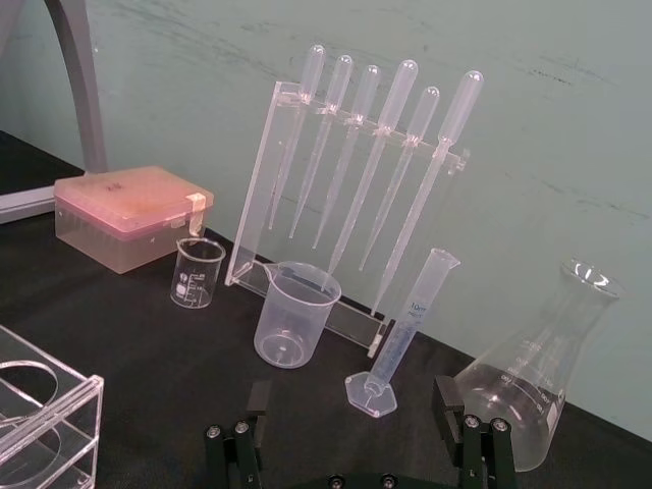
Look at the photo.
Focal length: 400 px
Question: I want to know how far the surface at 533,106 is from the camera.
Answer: 53.5cm from the camera.

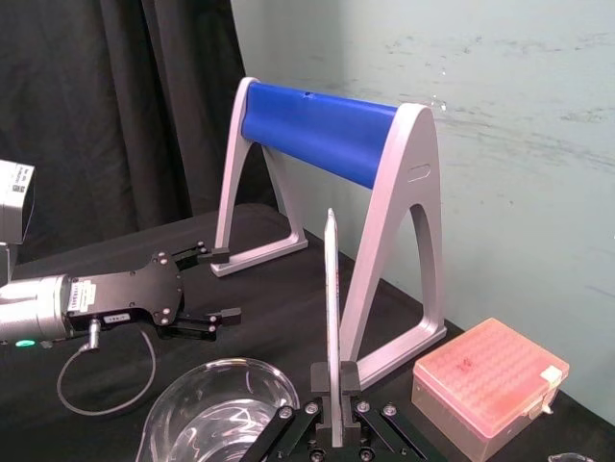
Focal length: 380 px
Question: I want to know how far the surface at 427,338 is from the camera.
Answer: 43.2cm from the camera.

